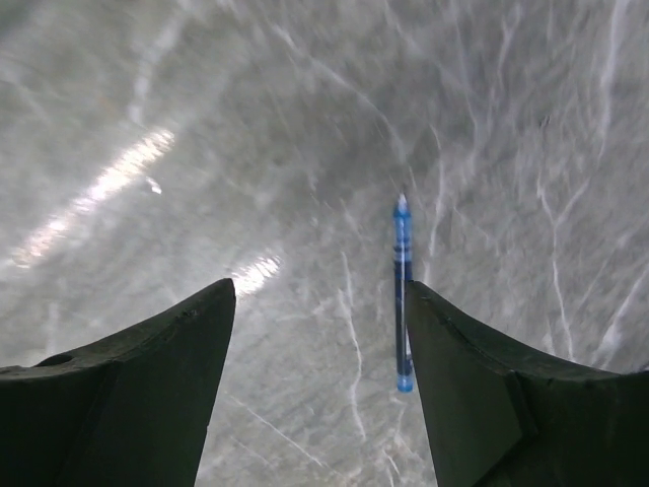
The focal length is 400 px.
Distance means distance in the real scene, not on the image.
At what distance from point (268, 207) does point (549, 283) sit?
168 millimetres

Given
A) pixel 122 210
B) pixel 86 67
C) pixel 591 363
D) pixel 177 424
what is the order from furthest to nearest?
1. pixel 591 363
2. pixel 122 210
3. pixel 86 67
4. pixel 177 424

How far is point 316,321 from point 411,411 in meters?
0.092

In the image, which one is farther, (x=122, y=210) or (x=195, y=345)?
(x=122, y=210)

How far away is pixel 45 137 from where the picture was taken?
0.177 metres

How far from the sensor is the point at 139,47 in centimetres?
16.9

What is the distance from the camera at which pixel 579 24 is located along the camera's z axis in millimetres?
186

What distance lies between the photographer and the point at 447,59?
0.184 m

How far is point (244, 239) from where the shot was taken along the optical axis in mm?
203

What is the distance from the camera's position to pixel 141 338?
0.090 metres

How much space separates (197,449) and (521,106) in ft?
0.658

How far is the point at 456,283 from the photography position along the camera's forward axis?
0.225 meters

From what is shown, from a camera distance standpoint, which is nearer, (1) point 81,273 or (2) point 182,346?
(2) point 182,346

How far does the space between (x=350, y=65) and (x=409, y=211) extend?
0.076 meters

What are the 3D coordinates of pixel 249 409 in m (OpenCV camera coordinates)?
(-0.050, 0.101, 0.240)

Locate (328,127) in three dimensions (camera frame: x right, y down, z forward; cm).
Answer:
(-0.2, -5.4, 18.9)

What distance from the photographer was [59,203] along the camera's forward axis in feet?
0.615

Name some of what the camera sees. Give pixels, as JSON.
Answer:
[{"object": "blue pen", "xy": [403, 294]}]
